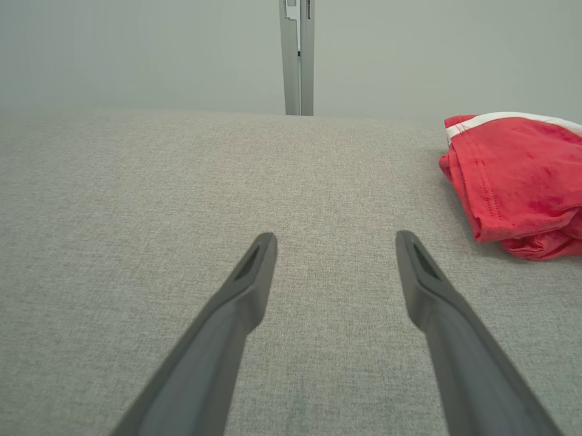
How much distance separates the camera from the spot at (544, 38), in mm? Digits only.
581

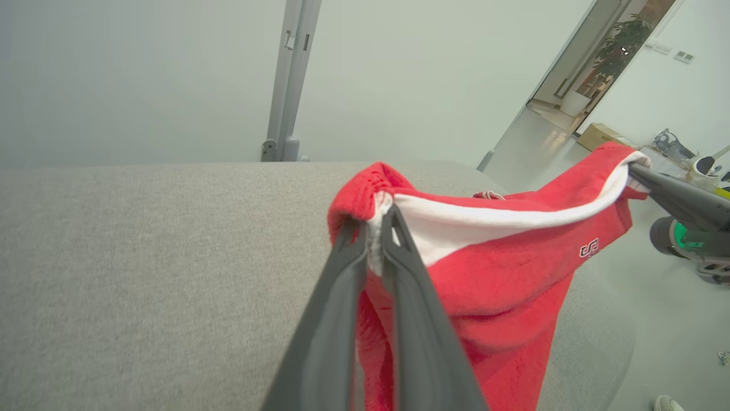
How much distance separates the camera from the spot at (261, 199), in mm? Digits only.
352

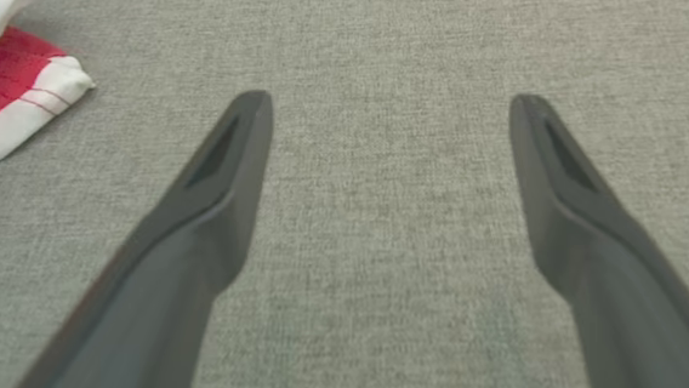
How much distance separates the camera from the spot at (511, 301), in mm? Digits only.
141

